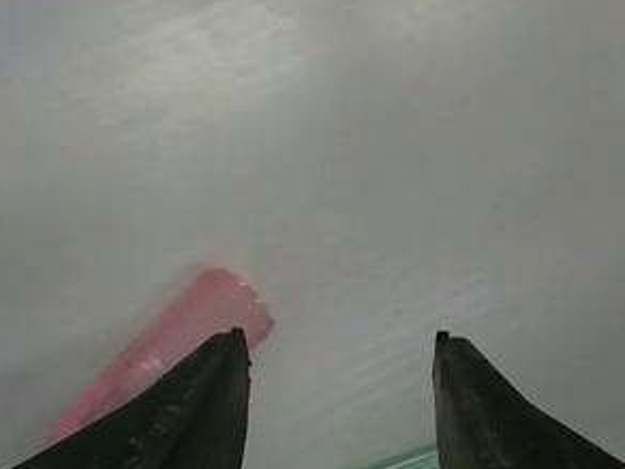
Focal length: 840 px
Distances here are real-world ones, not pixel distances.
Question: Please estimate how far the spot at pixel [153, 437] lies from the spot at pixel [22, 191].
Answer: 0.167 meters

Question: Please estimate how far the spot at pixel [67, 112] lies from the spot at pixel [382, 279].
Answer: 0.111 meters

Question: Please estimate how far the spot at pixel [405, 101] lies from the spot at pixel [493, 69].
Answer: 0.035 meters

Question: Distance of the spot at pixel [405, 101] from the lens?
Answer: 0.277 meters

